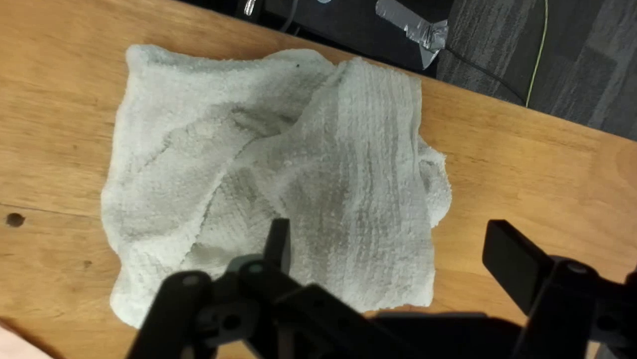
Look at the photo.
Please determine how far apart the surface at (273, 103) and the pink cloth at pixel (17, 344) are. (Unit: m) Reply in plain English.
Looks like 0.229 m.
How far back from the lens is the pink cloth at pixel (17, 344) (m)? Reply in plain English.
About 0.238 m from the camera.
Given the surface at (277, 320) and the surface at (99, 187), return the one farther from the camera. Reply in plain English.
The surface at (99, 187) sits farther back.
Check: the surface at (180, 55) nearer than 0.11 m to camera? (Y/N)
N
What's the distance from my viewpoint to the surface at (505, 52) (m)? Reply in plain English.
Looks like 1.171 m.
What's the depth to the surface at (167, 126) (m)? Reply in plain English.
Around 0.212 m.
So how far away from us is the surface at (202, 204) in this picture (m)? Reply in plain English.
The surface at (202, 204) sits about 0.220 m away.
